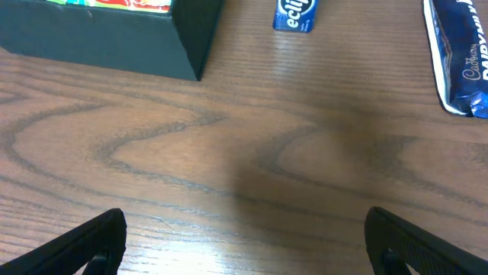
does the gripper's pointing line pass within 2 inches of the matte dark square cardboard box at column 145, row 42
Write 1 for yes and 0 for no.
0
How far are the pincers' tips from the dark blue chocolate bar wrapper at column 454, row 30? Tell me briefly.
Close to 9.9 inches.
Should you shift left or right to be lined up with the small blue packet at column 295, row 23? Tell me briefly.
Right, that's it.
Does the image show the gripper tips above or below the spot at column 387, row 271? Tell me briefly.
The gripper tips appear above the spot at column 387, row 271 in the image.
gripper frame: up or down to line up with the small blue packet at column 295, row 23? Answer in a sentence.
For pointing at the small blue packet at column 295, row 23, the required vertical shift in the tool frame is up.
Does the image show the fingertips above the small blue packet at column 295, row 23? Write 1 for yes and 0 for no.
0.
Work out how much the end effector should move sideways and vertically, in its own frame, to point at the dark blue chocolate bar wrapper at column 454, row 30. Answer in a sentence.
Move the gripper 7.2 inches right and 2.6 inches up.
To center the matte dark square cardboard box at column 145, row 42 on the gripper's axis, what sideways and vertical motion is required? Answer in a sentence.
In gripper coordinates, pointing the fingers straight at the matte dark square cardboard box at column 145, row 42 calls for a shift of 3.0 inches left and 2.3 inches up.
